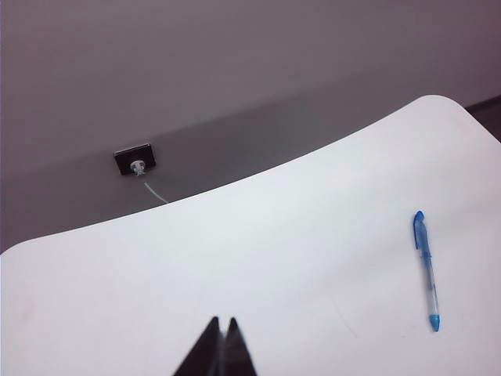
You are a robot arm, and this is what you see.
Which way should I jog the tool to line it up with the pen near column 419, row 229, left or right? Right
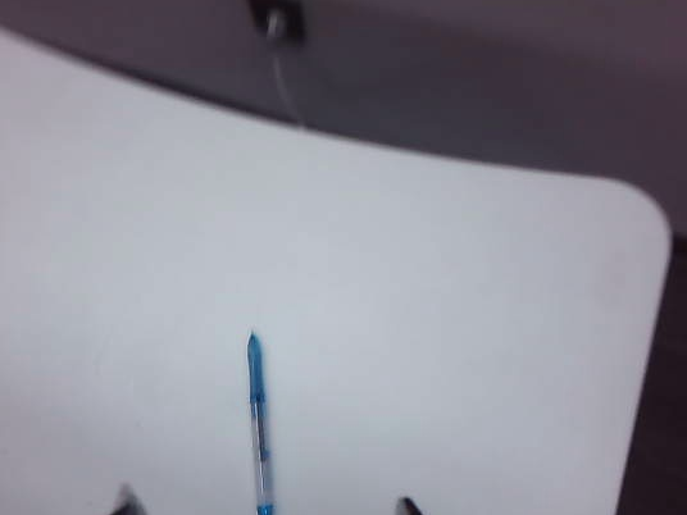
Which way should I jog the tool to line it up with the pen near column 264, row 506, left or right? Left
